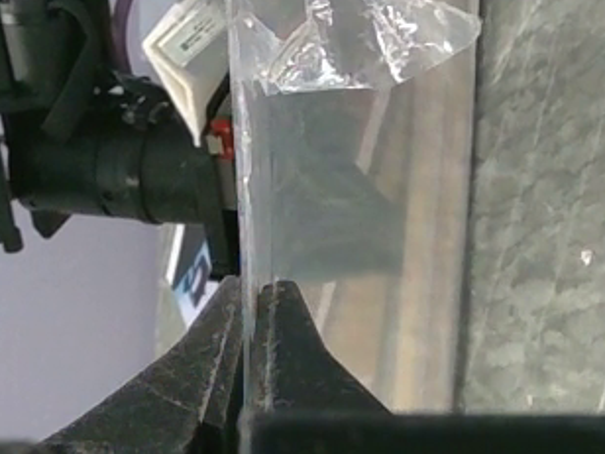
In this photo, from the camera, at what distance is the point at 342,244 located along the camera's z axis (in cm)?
41.5

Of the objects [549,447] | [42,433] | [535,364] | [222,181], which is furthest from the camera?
[42,433]

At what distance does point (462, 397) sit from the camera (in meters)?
0.406

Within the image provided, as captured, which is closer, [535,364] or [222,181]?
[535,364]

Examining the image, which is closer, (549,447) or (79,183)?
(549,447)

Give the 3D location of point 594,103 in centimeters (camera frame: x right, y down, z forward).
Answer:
(11.4, -4.9, 33.1)

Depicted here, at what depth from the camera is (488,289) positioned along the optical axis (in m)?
0.390

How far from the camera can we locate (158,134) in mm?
402

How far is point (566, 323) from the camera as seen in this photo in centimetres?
34.3

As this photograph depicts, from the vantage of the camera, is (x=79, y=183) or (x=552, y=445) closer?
(x=552, y=445)

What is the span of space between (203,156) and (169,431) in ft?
1.048

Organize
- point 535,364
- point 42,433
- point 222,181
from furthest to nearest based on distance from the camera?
point 42,433, point 222,181, point 535,364

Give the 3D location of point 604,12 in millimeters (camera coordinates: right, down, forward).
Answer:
(117, -83, 327)

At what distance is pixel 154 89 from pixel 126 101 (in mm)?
14

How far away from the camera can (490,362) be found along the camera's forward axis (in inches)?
15.23

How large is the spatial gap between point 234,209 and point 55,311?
0.523m

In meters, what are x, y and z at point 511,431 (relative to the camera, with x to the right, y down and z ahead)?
(0.008, 0.008, 0.034)

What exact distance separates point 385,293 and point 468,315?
4.2 centimetres

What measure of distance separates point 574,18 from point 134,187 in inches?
8.38

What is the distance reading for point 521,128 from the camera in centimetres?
37.0

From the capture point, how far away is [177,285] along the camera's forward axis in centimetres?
81.4

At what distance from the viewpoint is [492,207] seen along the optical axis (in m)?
0.389

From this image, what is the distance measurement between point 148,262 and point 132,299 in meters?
0.042
